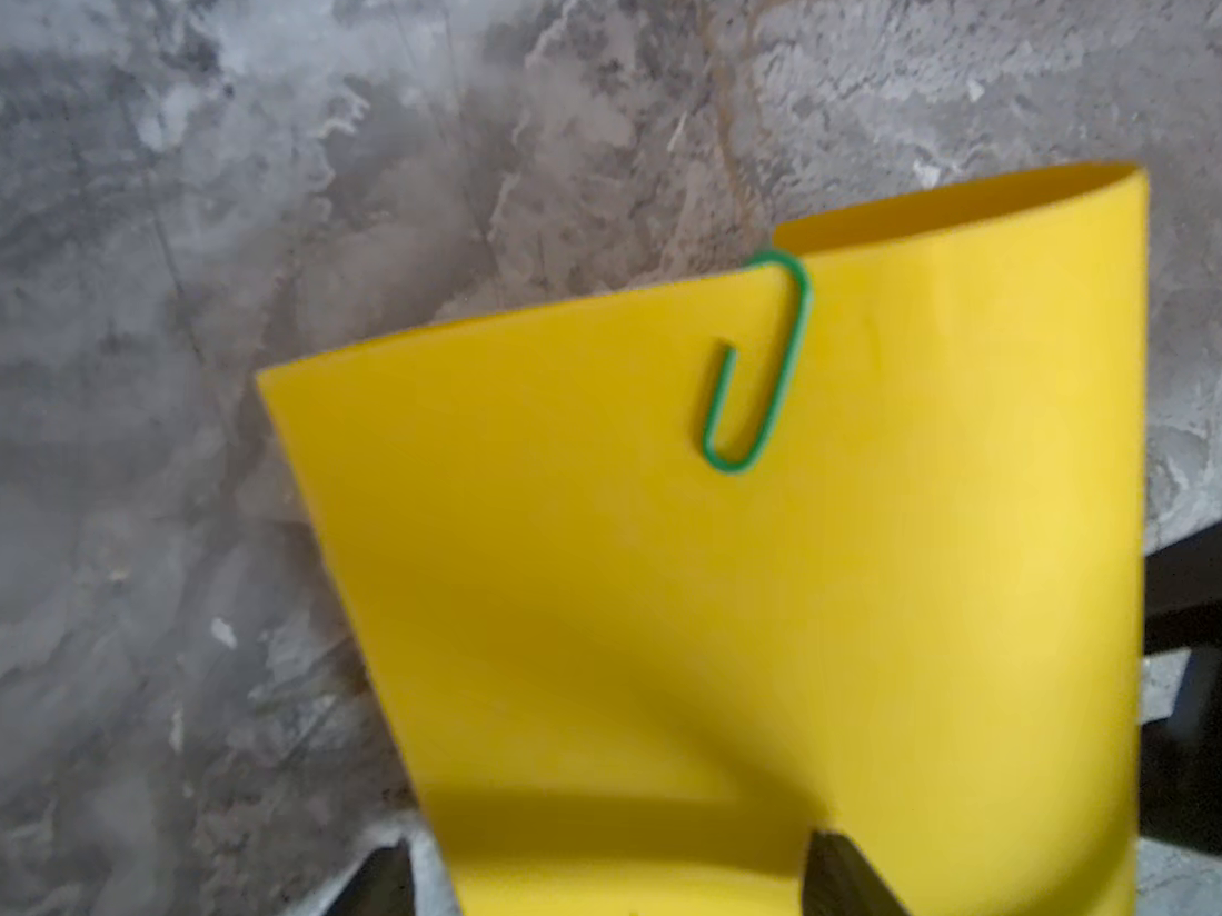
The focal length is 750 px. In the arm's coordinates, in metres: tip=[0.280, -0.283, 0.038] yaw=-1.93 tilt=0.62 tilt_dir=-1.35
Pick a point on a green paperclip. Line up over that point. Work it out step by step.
Green paperclip: at (766, 425)
Where the gripper would land: (595, 851)
Error right in the image ≈ 0.011 m
Error up in the image ≈ 0.054 m
Image right, in the arm's axes = (cos(yaw), sin(yaw)) = (cos(-1.93), sin(-1.93)) = (-0.352, -0.936)
Image up, in the arm's axes = (-sin(yaw), cos(yaw)) = (0.936, -0.352)
Move = error right · image right + error up · image up = 0.011 · (-0.352, -0.936) + 0.054 · (0.936, -0.352) = (0.047, -0.029) m
Target = tip + move = (0.280, -0.283) + (0.047, -0.029) = (0.327, -0.312) m
Length of the move = √(0.047² + (-0.029)²) = 0.055 m
Lined up already (within 0.02 m)? 0.055 ≥ 0.02, so no
